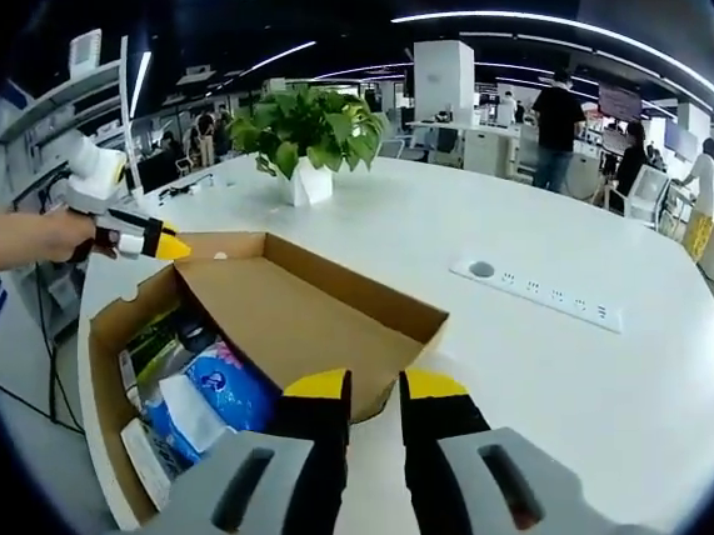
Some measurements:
| pixel column 470, row 45 depth value | 3.65 m |
| camera-to-pixel column 510, row 65 distance | 3.85 m |
| distance camera to pixel column 213, row 60 | 3.69 m |
| real distance pixel column 510, row 65 to pixel column 240, row 83 | 6.54 m |
